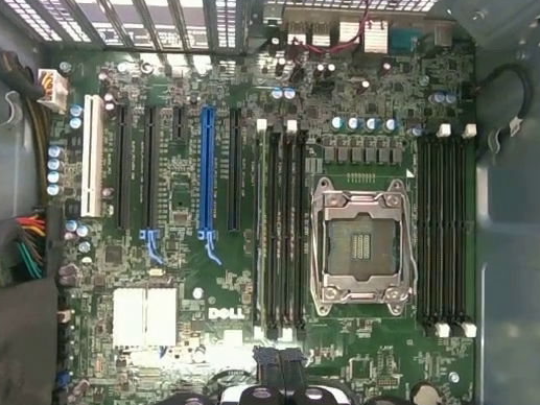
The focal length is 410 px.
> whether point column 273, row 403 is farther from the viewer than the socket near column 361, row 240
No
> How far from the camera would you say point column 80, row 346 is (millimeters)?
291
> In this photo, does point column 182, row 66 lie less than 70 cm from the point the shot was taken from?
Yes
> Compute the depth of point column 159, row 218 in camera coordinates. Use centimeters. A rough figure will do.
30
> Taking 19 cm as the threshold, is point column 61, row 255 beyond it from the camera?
Yes
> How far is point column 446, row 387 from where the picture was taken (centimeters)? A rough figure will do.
31
